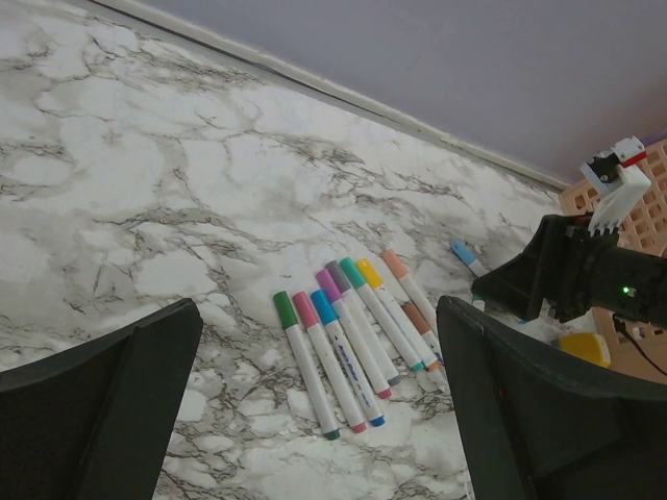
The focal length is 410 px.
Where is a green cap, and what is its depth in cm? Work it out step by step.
Pixel: (281, 299)
Opposite edges: (279, 292), (291, 326)
Apparent size = sqrt((291 - 279)^2 + (326 - 292)^2) = 36 px
Real size ≈ 3.0 cm
Depth = focal length * real size / apparent size = 410 * 3.0 / 36 = 34.2 cm
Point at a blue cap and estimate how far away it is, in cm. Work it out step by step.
Pixel: (325, 311)
Opposite edges: (315, 291), (331, 322)
Apparent size = sqrt((331 - 315)^2 + (322 - 291)^2) = 35 px
Real size ≈ 3.0 cm
Depth = focal length * real size / apparent size = 410 * 3.0 / 35 = 35.1 cm
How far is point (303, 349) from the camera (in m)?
0.326
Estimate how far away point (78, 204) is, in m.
0.305
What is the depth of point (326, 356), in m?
0.332
